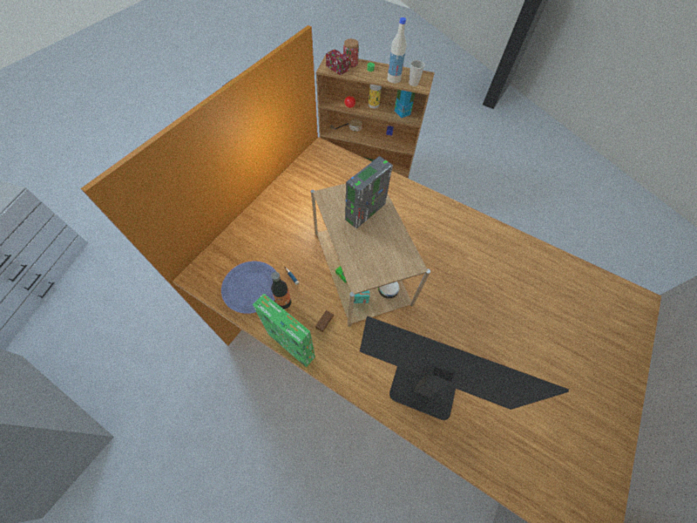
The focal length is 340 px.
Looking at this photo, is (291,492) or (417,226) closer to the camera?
(417,226)

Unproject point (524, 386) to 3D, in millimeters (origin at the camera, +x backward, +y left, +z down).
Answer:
(-878, -451, 320)

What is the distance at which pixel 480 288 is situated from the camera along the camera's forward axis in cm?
144.5

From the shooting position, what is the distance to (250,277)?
4.707 feet

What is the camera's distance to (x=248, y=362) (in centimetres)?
215.6

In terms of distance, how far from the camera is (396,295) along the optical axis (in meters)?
1.40

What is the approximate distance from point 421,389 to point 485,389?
226mm

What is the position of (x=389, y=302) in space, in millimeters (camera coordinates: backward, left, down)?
(-1390, -168, 168)

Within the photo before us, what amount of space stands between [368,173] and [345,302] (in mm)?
534

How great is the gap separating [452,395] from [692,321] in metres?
0.89

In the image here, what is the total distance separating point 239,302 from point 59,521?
1575 mm

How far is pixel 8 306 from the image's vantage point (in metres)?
2.10

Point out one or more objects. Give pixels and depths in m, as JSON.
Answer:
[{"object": "can", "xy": [389, 290], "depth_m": 1.378}, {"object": "bottle", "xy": [280, 291], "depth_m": 1.246}, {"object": "monitor", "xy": [445, 368], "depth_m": 0.980}, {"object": "box", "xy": [285, 329], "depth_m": 1.027}]

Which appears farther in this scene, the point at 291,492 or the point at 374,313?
the point at 291,492

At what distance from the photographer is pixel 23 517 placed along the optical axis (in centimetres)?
161.4

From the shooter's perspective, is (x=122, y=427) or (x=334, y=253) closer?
(x=334, y=253)

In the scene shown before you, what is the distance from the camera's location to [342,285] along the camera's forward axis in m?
1.42

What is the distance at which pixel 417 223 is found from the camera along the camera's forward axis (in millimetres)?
1608
